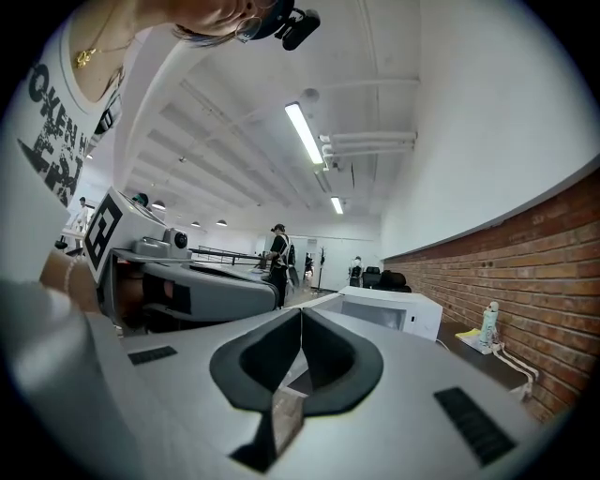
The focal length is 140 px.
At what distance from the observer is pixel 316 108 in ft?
5.294

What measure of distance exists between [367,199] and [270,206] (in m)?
3.723

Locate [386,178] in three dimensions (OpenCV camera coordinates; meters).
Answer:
(1.956, -1.404, 2.828)

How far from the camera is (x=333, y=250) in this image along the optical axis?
17.789 feet

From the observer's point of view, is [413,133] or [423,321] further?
[413,133]

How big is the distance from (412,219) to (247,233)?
17.395ft

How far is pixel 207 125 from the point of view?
200.0 cm

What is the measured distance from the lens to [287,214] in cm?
599.6

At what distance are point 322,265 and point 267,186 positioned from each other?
361.6cm

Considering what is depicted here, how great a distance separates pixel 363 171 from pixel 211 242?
594.6cm

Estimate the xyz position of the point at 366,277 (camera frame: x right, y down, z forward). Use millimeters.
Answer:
(1518, 905, 3118)

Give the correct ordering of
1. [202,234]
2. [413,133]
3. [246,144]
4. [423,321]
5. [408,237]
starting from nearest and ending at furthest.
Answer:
[423,321], [413,133], [408,237], [246,144], [202,234]

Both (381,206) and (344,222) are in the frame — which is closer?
(381,206)

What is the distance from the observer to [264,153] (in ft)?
9.911

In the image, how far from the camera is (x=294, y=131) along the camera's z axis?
7.520 feet

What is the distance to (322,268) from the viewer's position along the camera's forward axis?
5.412 m

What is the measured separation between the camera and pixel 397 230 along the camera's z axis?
266.6 centimetres

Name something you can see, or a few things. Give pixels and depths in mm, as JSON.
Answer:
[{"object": "microwave", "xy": [389, 315], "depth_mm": 708}]
